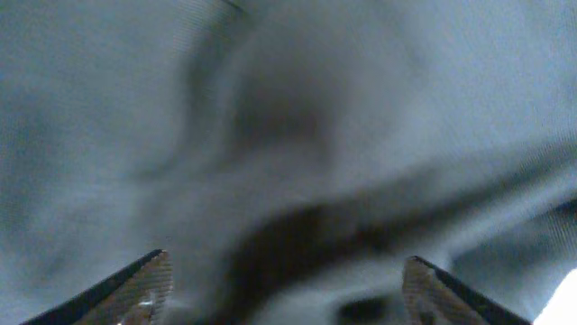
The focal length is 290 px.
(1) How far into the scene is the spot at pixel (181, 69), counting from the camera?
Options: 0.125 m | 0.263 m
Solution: 0.125 m
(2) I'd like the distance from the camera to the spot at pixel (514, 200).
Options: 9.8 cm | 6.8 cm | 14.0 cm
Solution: 14.0 cm
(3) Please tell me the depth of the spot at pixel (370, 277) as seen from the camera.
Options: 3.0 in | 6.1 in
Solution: 6.1 in
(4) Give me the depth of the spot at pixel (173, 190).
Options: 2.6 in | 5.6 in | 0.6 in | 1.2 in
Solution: 5.6 in
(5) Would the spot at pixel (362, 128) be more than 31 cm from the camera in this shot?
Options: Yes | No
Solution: No
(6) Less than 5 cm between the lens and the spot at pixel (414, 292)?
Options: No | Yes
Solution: No
